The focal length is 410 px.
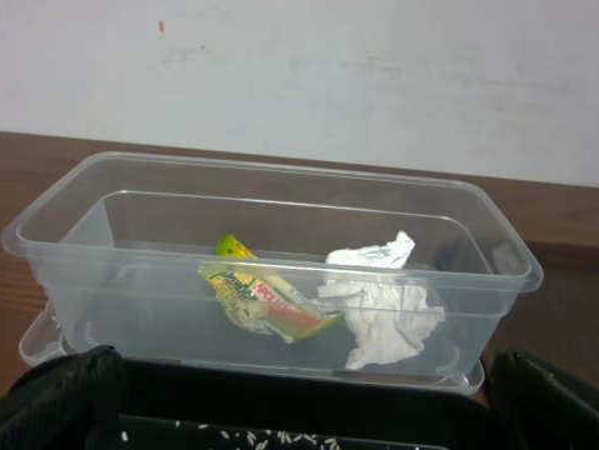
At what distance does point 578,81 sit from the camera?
54.6 centimetres

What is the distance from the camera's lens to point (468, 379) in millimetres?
288

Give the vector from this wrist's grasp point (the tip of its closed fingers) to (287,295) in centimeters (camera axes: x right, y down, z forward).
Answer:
(-0.8, 0.9, 15.2)

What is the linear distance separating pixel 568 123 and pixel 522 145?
0.068 m

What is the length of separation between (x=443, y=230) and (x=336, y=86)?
0.296m

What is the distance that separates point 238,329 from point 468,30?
0.484 metres

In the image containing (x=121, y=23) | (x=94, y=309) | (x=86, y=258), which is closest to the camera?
(x=86, y=258)

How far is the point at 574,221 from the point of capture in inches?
20.48

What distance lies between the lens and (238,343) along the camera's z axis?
10.74 inches

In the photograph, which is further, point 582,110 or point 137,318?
point 582,110

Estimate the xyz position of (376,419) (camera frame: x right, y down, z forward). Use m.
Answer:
(0.047, 0.120, 0.247)

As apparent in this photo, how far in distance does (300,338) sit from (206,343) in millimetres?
63

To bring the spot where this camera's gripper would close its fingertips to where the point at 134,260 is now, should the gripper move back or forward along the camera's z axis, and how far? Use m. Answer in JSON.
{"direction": "forward", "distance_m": 0.139}

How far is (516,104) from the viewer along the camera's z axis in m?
0.564

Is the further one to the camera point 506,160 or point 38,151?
point 506,160

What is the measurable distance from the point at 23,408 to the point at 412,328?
228mm

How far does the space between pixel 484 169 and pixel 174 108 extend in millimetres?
473

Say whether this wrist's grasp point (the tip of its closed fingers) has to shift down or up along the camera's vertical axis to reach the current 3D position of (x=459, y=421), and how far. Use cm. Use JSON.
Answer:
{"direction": "down", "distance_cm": 8.4}

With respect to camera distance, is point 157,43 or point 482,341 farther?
point 157,43

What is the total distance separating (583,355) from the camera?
1.050 ft

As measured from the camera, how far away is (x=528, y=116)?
1.879 ft

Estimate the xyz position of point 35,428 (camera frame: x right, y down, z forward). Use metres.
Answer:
(-0.043, 0.033, 0.067)

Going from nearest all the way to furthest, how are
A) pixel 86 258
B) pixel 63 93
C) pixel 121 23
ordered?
1. pixel 86 258
2. pixel 121 23
3. pixel 63 93

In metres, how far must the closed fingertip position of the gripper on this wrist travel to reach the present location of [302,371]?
0.198

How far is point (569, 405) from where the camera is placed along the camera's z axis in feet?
0.227

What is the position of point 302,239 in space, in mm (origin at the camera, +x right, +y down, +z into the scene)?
(3, 13, 376)

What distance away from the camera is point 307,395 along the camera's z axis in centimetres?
24.4
